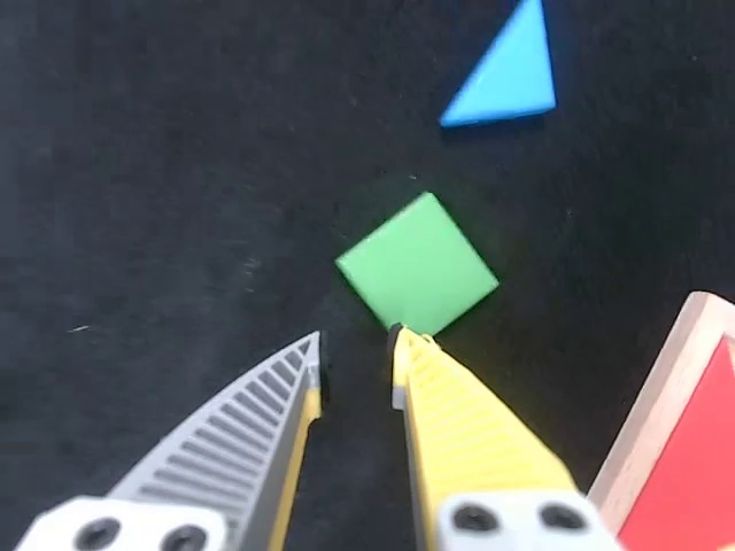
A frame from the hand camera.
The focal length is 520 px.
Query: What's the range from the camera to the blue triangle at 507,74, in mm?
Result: Roughly 155 millimeters from the viewpoint.
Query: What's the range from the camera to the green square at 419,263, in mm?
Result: Roughly 153 millimeters from the viewpoint.
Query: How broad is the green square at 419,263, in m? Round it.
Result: Looks like 0.03 meters.
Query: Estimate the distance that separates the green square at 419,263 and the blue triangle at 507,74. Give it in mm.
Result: 62 millimeters
